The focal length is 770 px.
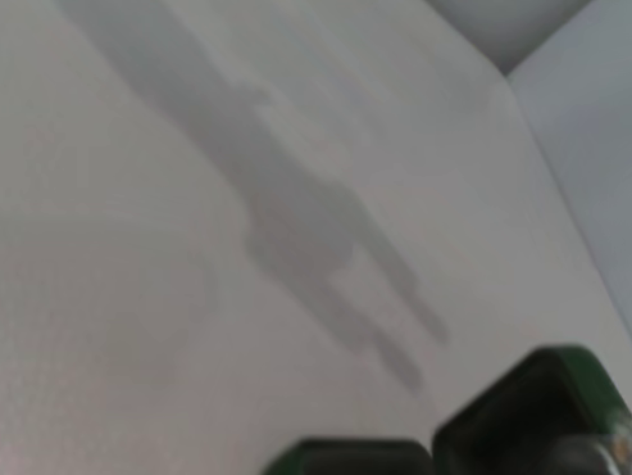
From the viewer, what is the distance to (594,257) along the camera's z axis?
0.55 m

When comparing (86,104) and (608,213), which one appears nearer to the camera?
(86,104)

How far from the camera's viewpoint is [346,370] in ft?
0.86

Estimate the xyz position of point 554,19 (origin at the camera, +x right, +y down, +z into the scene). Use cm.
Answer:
(20.0, -18.3, 65.0)

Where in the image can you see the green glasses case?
[557,384]

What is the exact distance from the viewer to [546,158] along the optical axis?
2.021 feet

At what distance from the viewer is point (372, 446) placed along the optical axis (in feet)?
0.76

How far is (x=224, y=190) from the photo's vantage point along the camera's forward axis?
27.3 centimetres

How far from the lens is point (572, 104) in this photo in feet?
2.01

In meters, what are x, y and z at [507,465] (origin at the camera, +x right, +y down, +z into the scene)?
(0.055, 0.065, 0.220)

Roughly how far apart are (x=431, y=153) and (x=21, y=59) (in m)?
0.26

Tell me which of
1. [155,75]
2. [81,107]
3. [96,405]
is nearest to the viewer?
[96,405]

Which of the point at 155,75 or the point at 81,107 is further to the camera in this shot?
the point at 155,75

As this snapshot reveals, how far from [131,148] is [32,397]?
0.10 metres

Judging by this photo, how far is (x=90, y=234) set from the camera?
0.21 m

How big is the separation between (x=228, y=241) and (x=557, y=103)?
0.45m

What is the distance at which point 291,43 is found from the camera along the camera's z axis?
39.5cm
